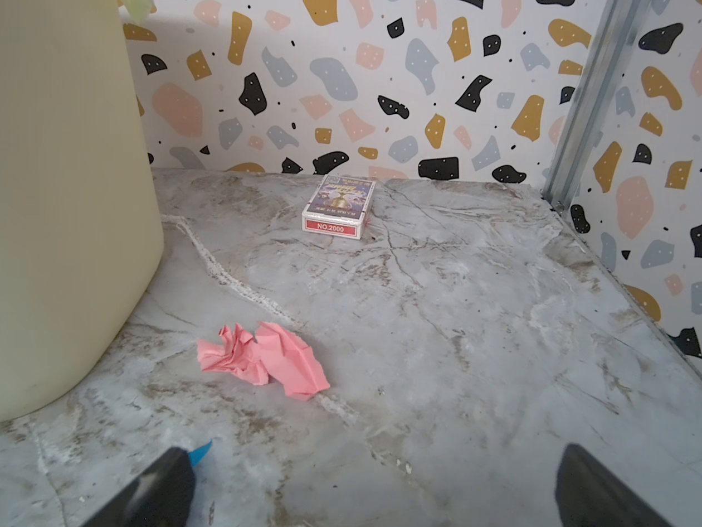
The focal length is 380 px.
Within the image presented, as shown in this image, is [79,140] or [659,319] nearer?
[79,140]

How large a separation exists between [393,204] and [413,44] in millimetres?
175

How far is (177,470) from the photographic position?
8.4 centimetres

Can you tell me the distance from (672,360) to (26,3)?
421 mm

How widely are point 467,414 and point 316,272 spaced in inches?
6.33

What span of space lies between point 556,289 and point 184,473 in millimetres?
321

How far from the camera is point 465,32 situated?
412 mm

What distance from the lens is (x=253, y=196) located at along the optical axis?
0.426 meters

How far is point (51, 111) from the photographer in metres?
0.183

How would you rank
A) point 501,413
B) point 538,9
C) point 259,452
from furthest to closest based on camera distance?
point 538,9 → point 501,413 → point 259,452

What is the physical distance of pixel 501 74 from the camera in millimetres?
436

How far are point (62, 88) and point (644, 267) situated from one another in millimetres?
494

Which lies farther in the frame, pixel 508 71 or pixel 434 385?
pixel 508 71

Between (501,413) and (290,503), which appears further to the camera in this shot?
(501,413)

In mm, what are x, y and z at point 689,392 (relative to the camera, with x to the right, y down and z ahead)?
(230, 82, 243)

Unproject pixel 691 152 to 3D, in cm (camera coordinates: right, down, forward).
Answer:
(31.7, -9.7, 32.6)

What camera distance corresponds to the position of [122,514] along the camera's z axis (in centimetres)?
7.1

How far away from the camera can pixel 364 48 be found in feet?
1.389

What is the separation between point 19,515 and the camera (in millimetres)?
185

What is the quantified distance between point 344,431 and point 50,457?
0.150 metres

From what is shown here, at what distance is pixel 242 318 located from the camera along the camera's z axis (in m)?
0.283

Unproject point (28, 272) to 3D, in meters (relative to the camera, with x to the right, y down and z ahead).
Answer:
(-0.152, 0.004, 0.188)

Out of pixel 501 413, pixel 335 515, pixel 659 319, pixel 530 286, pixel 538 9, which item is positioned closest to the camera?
pixel 335 515
